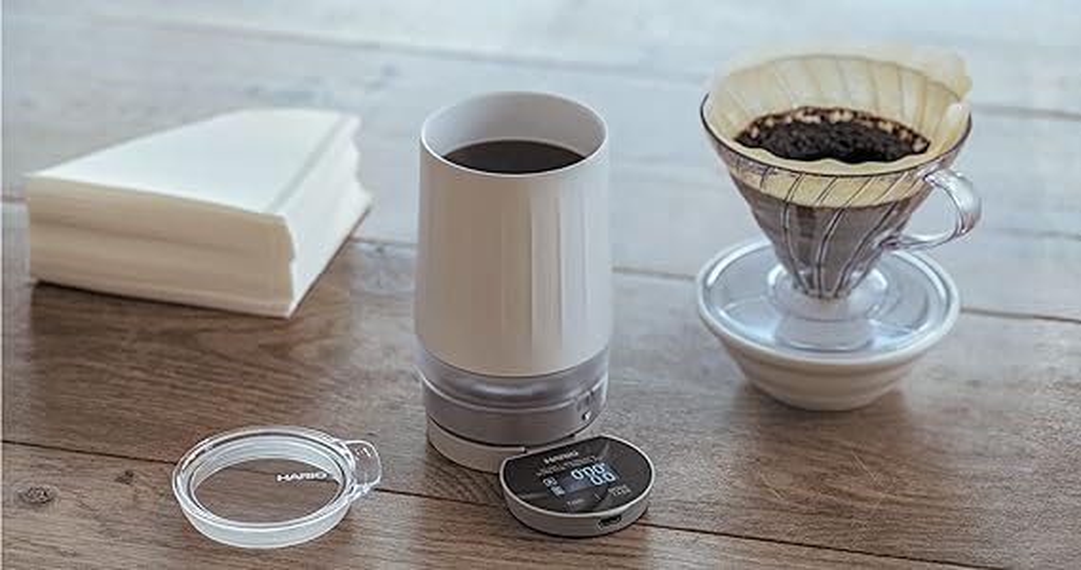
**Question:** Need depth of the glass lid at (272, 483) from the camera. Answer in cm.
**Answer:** 110.1 cm.

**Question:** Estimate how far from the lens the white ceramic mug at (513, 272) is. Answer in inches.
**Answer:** 41.8 in.

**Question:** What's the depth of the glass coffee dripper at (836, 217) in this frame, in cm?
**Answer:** 109.8 cm.

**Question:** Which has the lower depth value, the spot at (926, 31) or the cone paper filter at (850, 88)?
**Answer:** The cone paper filter at (850, 88).

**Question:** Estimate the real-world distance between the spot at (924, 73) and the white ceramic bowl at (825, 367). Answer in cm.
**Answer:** 14.4 cm.

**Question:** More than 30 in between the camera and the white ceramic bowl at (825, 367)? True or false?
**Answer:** True.

